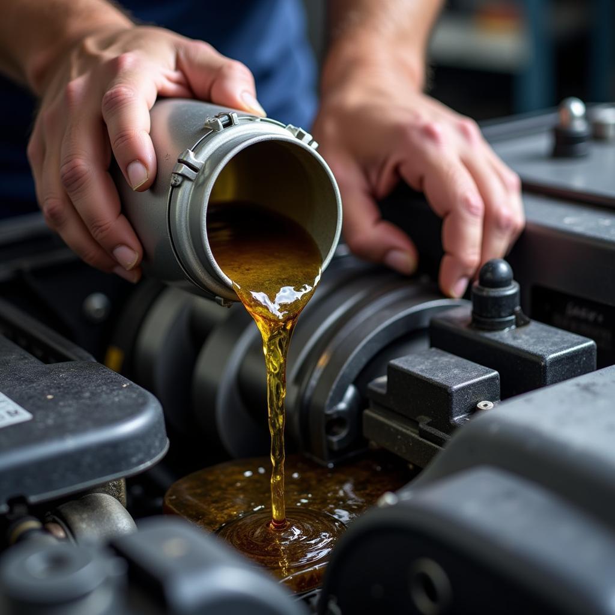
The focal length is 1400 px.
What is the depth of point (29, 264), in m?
0.82
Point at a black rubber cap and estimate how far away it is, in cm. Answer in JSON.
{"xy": [495, 297], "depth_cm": 67.4}
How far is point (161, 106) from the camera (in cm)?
68.4
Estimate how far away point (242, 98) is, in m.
0.69
